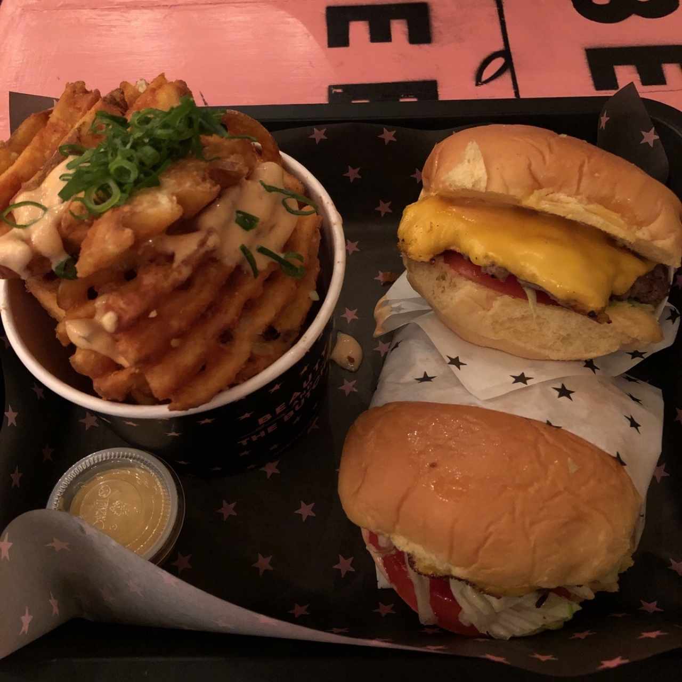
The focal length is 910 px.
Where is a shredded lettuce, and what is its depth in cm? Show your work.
Location: (514, 610)
Edge pixels: (462, 609), (578, 610)
Span in pixels = √((578 - 462)² + (610 - 609)²) = 116 px
Physical span ≈ 4.1 cm
Depth = focal length · physical span / span in pixels = 910 · 4.1 / 116 = 32.2 cm
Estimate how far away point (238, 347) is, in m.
0.27
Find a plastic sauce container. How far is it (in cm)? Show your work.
Location: (124, 499)
Edge pixels: (66, 472), (180, 525)
Span in pixels = √((180 - 66)² + (525 - 472)²) = 126 px
Physical span ≈ 4.7 cm
Depth = focal length · physical span / span in pixels = 910 · 4.7 / 126 = 33.9 cm
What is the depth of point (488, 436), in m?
0.32
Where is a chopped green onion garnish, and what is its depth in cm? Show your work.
Location: (136, 153)
Edge pixels: (59, 194), (221, 112)
Span in pixels = √((221 - 59)² + (194 - 112)²) = 182 px
Physical span ≈ 5.4 cm
Depth = focal length · physical span / span in pixels = 910 · 5.4 / 182 = 27.0 cm
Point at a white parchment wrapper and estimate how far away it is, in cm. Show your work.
Location: (547, 400)
Edge pixels: (386, 359), (660, 435)
Span in pixels = √((660 - 386)² + (435 - 359)²) = 284 px
Physical span ≈ 10.6 cm
Depth = focal length · physical span / span in pixels = 910 · 10.6 / 284 = 34.0 cm
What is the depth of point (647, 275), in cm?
34.4
